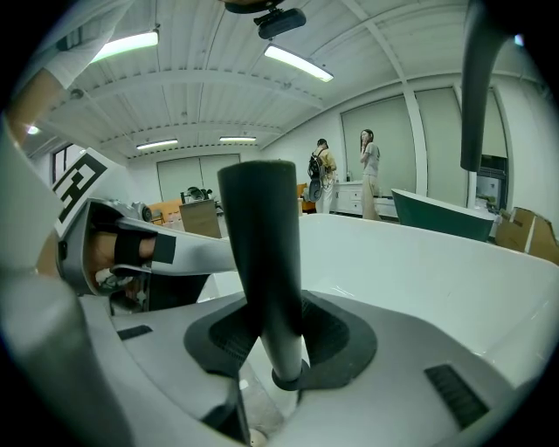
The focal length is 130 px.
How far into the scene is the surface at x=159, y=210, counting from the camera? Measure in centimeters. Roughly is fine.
I'd estimate 368 cm.
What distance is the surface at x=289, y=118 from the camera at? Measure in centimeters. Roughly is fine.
Roughly 336 cm from the viewpoint.
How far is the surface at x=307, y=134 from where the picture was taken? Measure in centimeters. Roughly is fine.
Roughly 347 cm.
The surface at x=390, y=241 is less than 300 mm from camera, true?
nope
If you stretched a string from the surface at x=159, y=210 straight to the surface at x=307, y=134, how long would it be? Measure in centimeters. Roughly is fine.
~561 cm
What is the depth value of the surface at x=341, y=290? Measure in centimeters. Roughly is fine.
About 74 cm from the camera.
